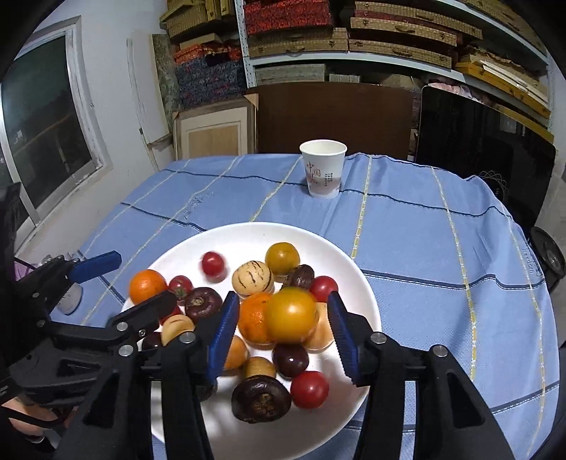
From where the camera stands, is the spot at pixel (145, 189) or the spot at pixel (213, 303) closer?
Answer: spot at pixel (213, 303)
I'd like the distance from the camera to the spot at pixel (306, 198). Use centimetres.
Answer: 35.9
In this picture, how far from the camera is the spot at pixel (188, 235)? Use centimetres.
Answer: 31.6
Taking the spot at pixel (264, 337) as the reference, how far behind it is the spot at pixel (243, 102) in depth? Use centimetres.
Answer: 86.3
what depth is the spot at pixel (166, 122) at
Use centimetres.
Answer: 120.9
